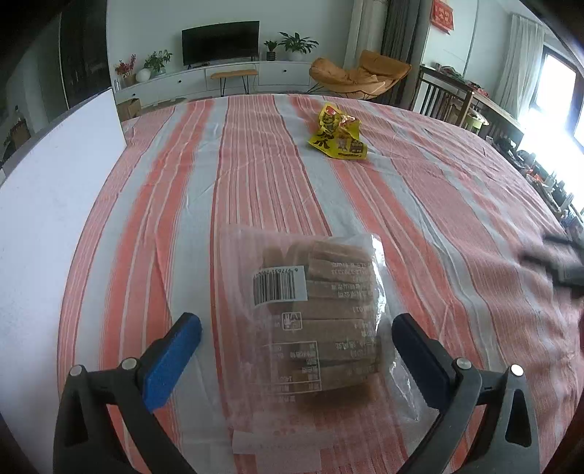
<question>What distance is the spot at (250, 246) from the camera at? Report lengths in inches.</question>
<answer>~5.6 inches</answer>
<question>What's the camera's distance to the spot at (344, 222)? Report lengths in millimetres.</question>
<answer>~161 millimetres</answer>
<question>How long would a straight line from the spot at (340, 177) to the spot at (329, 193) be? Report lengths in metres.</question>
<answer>~0.030 metres</answer>
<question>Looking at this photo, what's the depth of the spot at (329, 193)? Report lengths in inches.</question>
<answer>~7.1 inches</answer>
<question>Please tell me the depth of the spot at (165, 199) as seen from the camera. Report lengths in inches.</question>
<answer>~6.5 inches</answer>
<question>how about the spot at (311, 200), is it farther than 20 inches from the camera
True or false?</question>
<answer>false</answer>
